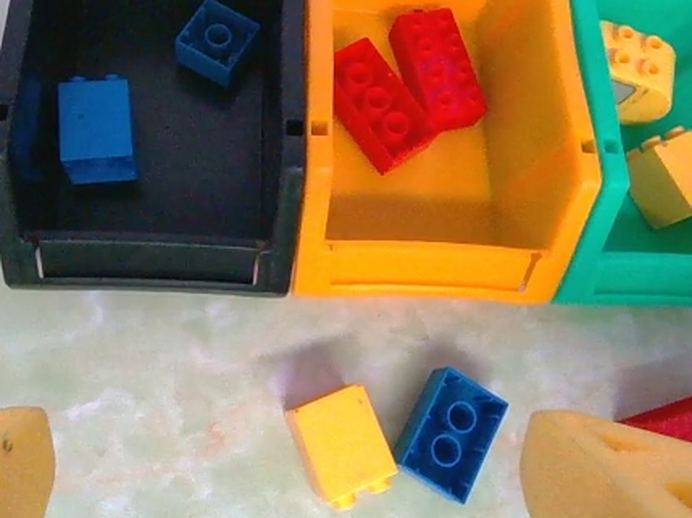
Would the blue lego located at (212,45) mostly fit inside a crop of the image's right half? no
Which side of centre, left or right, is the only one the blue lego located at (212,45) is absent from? right
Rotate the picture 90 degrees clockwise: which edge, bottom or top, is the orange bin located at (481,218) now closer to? bottom
